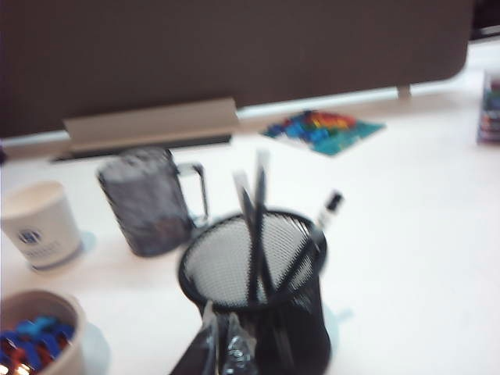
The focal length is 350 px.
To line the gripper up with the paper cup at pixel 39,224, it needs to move 20.6 cm to the left.
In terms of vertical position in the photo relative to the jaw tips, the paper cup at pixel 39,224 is further up.
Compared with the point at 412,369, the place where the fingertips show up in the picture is higher.
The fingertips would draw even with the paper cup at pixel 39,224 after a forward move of 21.2 cm.
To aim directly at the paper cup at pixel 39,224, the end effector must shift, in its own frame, down.
